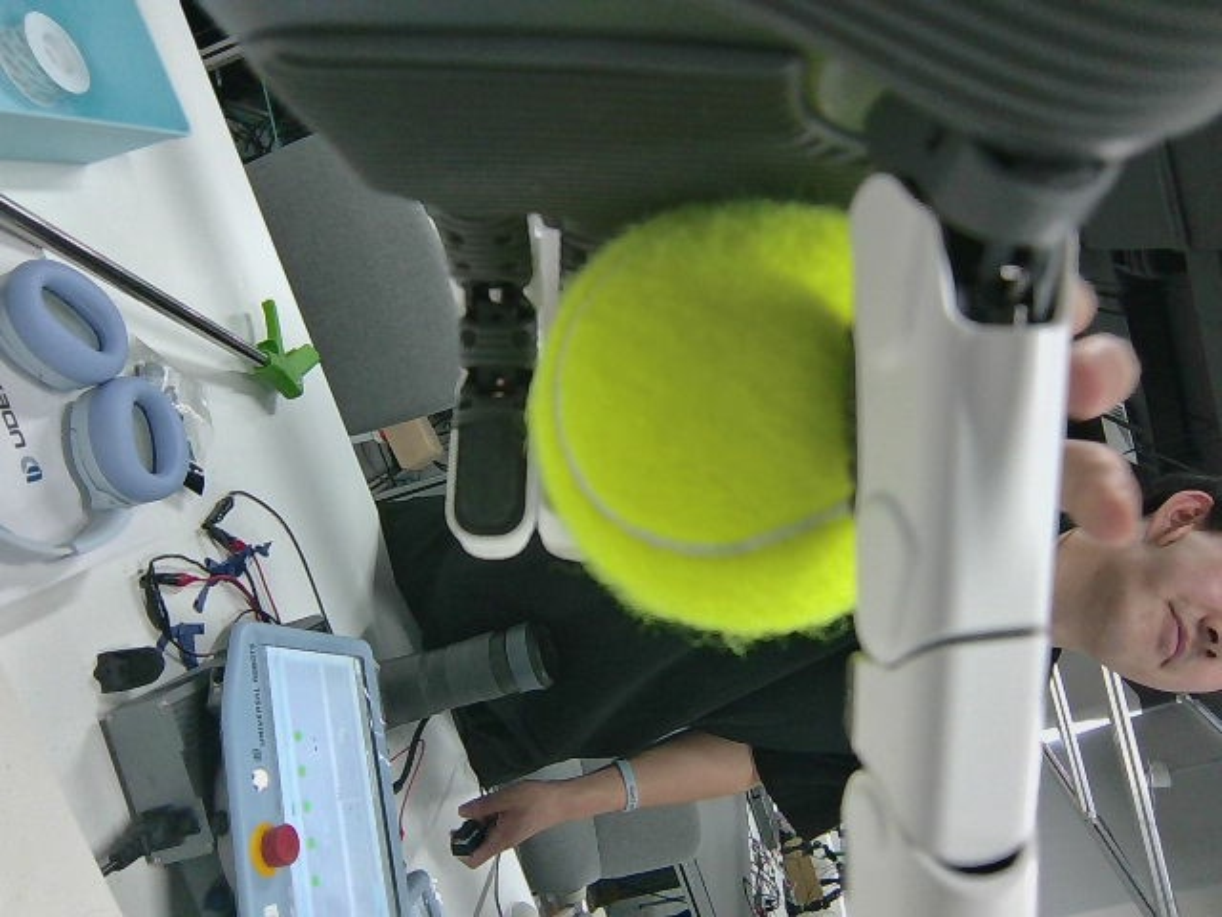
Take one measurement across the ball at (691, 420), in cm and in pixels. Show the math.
Actual size ≈ 5.5 cm
Opposite edges: (691, 209), (691, 627)
Size in pixels = 627 - 209 = 418 px
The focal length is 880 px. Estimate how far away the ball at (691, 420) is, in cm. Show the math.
Depth = focal length * actual size / size in pixels = 880 * 5.5 / 418 = 11.6 cm
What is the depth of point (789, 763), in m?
1.082
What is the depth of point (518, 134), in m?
0.085
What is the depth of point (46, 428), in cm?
57.8
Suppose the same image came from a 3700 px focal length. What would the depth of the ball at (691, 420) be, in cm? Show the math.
Depth = focal length * actual size / size in pixels = 3700 * 5.5 / 418 = 48.7 cm
